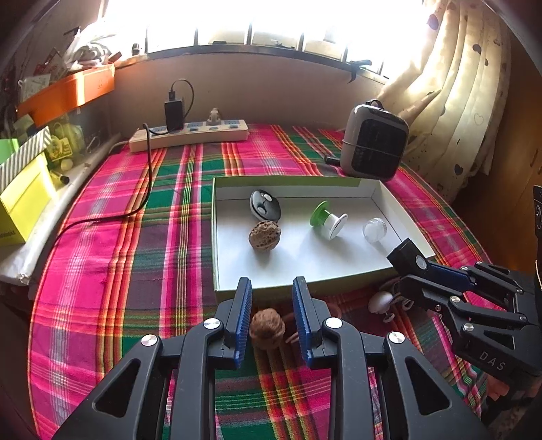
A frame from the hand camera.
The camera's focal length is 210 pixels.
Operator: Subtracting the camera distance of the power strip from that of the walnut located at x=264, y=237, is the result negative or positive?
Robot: negative
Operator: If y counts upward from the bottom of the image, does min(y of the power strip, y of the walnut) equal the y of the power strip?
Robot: no
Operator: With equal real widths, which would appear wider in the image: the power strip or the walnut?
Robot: the walnut
